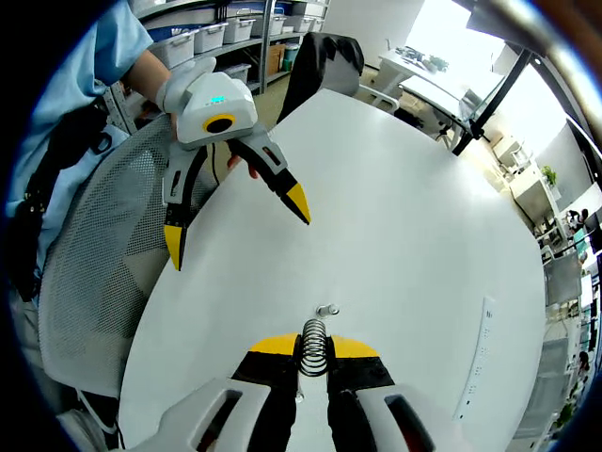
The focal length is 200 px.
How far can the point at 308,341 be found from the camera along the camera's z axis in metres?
0.108

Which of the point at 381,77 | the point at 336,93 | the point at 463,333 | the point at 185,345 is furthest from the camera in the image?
the point at 381,77

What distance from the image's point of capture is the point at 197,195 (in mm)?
296

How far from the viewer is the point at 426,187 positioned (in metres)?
0.382

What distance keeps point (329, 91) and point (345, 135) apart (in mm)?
247

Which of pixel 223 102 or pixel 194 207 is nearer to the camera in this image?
pixel 223 102

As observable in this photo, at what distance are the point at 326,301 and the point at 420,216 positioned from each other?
249 mm

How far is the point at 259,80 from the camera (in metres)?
1.750

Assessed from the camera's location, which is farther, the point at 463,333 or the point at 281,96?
the point at 281,96

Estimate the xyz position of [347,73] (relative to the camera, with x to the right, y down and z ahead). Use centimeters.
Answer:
(24.1, -104.7, 92.0)

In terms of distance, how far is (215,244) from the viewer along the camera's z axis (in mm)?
263

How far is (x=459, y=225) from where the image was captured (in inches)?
14.17

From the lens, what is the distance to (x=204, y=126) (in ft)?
0.425

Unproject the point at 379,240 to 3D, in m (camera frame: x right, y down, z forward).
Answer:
(0.113, 0.001, 0.307)

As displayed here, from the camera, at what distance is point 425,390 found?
0.217 m

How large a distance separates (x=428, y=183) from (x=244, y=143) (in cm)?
40.2

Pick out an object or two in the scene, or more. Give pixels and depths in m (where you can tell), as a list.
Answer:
- held spring (312,347): 0.102 m
- mesh office chair (89,273)

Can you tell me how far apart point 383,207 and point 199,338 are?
1.162ft
